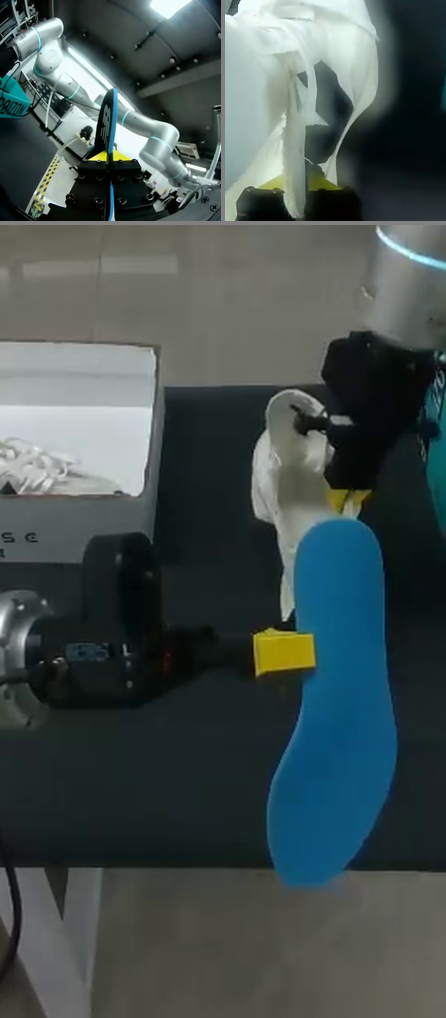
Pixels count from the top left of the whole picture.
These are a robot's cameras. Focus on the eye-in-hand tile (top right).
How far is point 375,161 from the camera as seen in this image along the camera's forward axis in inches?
9.42

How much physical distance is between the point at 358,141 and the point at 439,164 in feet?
0.43

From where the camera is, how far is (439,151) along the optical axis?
0.761 feet

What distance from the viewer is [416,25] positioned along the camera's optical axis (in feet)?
0.71

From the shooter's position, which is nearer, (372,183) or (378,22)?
(378,22)

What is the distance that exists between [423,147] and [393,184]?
0.221ft

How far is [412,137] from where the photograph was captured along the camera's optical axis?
0.23 meters

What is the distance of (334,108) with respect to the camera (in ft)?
0.77

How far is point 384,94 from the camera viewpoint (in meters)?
0.23

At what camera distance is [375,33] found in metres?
0.21

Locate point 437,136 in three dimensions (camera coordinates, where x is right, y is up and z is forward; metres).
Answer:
(0.146, -0.037, 0.230)

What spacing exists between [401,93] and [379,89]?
30mm

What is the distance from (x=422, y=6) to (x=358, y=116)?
7.23 inches

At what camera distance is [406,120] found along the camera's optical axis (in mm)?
231

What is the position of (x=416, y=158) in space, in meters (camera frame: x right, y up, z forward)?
(0.116, -0.066, 0.235)

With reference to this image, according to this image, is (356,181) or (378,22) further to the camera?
(356,181)
